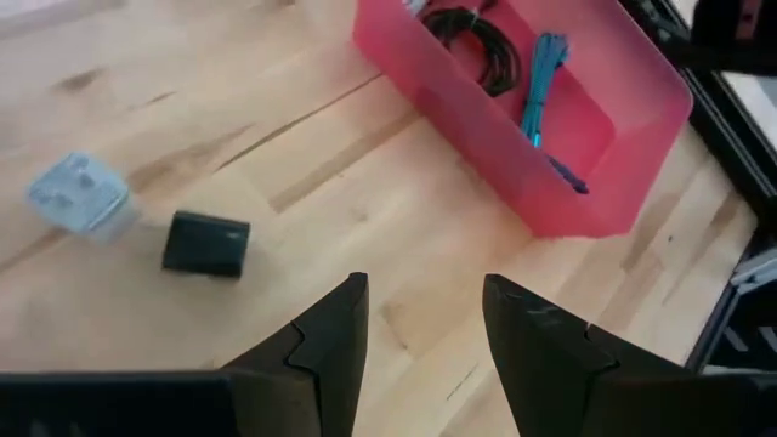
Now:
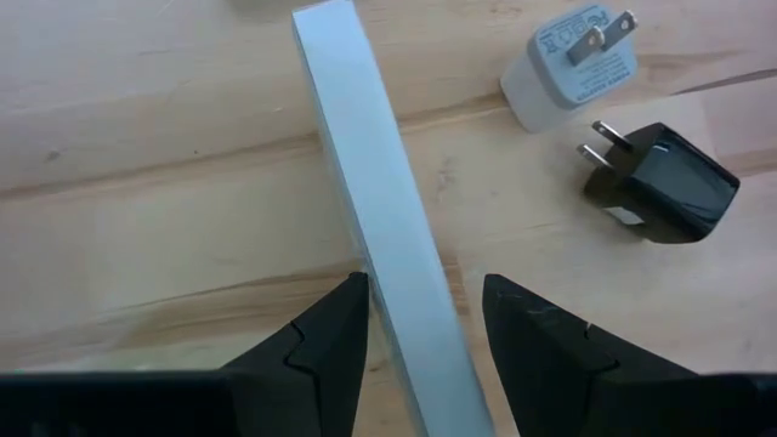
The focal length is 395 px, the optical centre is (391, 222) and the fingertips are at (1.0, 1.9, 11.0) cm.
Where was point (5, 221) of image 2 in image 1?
out of view
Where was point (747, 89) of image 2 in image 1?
[268, 148]
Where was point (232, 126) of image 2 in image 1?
out of view
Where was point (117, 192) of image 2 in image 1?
out of view
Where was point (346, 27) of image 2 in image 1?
out of view
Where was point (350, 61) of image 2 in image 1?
out of view
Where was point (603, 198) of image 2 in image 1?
[172, 271]
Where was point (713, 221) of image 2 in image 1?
[236, 263]
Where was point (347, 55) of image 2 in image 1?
out of view
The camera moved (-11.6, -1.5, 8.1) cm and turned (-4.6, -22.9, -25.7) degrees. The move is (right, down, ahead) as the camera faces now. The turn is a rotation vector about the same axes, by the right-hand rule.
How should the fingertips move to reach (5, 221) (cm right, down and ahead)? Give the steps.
Match in image 1: out of view, so can't triangulate
Estimated depth ≈ 15.9 cm
Right of the camera ≈ -15.8 cm
Down from the camera ≈ 0.0 cm
Offset = (right, down, depth) − fingertips = (-15.8, 0.0, 15.9) − (1.0, 1.9, 11.0) = (-16.8, -1.9, 4.9) cm
Is that point where the fingertips would close? no
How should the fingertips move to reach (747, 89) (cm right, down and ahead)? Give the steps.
Match in image 1: (268, 148)
Lens distortion: small
Without the rotation = (268, 148) rotated by (4.6, 22.9, 25.7) degrees = (475, 106)
Shift in x = 475 − 747 = -272 px
Pixels from centre = 475 − 391 = 84 px
Depth = (focal length × move right − pixels from centre × move ahead) ÷ shift = (395 × (-11.6) − 84 × 8.1) ÷ (-272) = (-4582 − 680.4) ÷ (-272) = -5262.4 ÷ (-272) = 19.3 cm
Right of the camera ≈ 17.6 cm
Down from the camera ≈ -6.6 cm
Offset = (right, down, depth) − fingertips = (17.6, -6.6, 19.3) − (1.0, 1.9, 11.0) = (16.6, -8.5, 8.3) cm
Is that point where the fingertips would close? no
